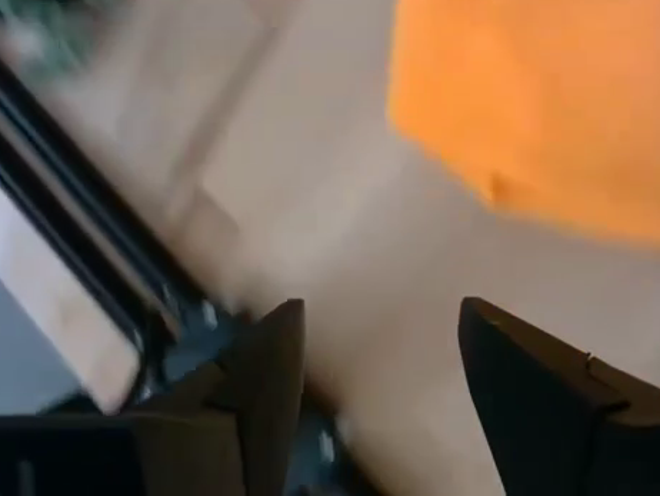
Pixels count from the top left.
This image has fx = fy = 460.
1. Is the orange cloth @ <592, 95> leftward or rightward of the gripper? Tell me briefly.
Relative to my fingers, the orange cloth @ <592, 95> is on my right.
2. How much more forward travel do the fingers need to be level with the orange cloth @ <592, 95> (m)? Tell me briefly.
The along-axis distance from the fingertips to the orange cloth @ <592, 95> works out to 0.101 meters.
